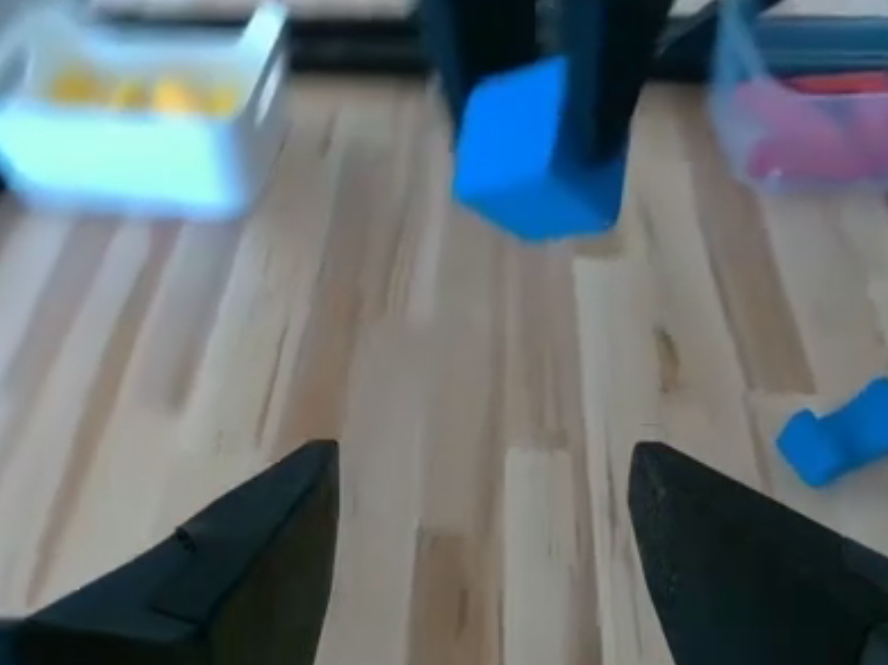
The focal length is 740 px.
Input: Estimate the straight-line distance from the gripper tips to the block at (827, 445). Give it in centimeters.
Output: 31.3
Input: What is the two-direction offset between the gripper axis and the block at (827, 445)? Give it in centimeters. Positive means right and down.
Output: 18.4, 11.1
